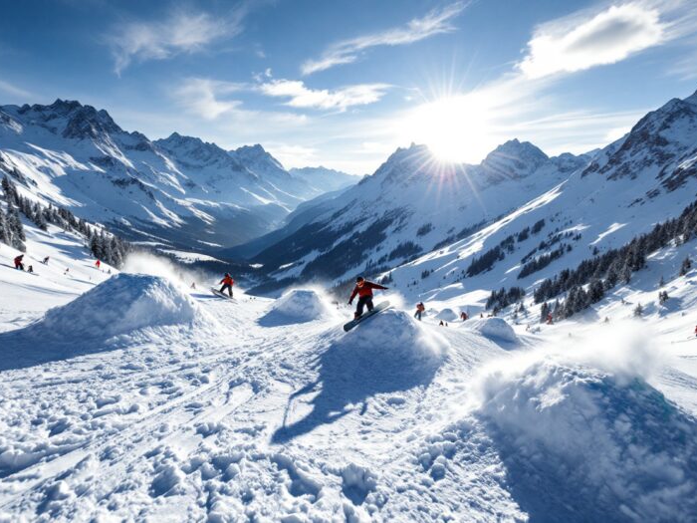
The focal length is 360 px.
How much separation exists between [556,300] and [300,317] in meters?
67.7

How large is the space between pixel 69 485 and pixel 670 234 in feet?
336

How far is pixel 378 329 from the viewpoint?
15.4m

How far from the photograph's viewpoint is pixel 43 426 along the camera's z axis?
322 inches

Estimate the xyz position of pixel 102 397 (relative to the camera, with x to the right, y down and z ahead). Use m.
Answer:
(-6.75, 3.75, 9.63)

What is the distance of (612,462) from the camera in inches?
286

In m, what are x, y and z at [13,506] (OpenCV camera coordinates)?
(-5.68, 4.16, 5.94)

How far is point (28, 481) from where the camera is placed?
21.6ft

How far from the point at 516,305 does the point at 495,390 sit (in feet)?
253

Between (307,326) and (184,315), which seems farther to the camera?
(307,326)

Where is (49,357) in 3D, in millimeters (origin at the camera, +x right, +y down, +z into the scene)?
(-10353, 3327, 12144)

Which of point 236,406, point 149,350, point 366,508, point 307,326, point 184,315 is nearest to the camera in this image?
point 366,508

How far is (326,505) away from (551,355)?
8.07 m

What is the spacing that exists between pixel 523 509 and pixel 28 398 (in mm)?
12060

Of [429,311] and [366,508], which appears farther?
[429,311]

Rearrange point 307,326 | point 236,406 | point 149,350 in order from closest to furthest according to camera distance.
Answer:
1. point 236,406
2. point 149,350
3. point 307,326

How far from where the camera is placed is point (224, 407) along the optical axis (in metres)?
9.52

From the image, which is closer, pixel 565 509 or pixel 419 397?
pixel 565 509

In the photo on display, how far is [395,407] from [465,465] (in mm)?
3046

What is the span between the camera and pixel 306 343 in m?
15.8

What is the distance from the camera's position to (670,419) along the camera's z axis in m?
7.67

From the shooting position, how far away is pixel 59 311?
14610 mm

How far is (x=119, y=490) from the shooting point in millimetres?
6299
